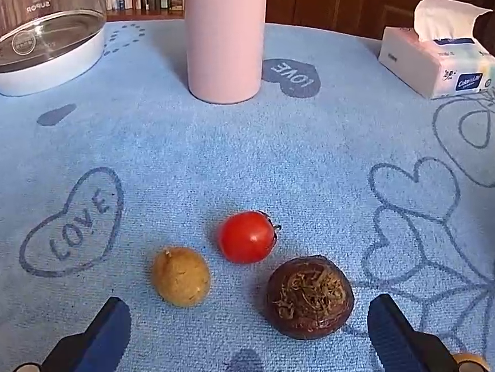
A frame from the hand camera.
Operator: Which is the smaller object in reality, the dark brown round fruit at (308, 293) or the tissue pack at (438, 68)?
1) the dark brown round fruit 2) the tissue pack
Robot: 1)
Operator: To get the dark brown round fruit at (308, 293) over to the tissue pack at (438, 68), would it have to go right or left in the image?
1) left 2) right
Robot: 2)
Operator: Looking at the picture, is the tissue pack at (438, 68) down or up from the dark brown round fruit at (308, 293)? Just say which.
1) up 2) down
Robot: 1)
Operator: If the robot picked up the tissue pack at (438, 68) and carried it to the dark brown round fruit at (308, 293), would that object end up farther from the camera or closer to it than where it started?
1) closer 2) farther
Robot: 1)
